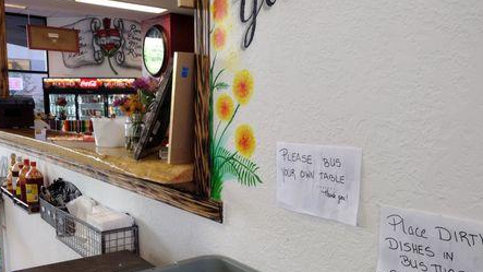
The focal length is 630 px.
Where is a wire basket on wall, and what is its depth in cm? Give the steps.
Pixel: (88, 234)
Opposite edges: (40, 216), (139, 250)
Apparent size = sqrt((139 - 40)**2 + (250 - 216)**2) = 105 px
Real size ~ 36.6 cm
Distance = focal length * real size / apparent size = 630 * 36.6 / 105 = 219.6 cm
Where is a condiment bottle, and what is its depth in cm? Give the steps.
Pixel: (33, 187)
Opposite edges: (33, 211), (34, 162)
Apparent size = sqrt((34 - 33)**2 + (211 - 162)**2) = 49 px
Real size ~ 22.0 cm
Distance = focal length * real size / apparent size = 630 * 22.0 / 49 = 282.9 cm
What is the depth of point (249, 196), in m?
1.735
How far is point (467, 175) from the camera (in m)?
1.361
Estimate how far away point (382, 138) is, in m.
1.454
